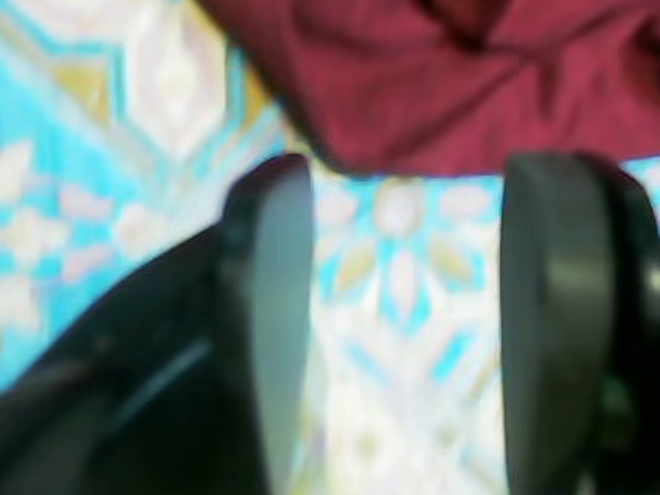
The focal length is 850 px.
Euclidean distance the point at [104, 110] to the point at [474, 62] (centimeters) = 10.6
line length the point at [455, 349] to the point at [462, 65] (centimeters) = 8.5
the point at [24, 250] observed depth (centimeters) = 23.5
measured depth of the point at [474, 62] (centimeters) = 25.1
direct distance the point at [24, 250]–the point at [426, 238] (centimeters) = 11.0
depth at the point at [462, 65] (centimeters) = 25.0
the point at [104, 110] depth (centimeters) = 24.0
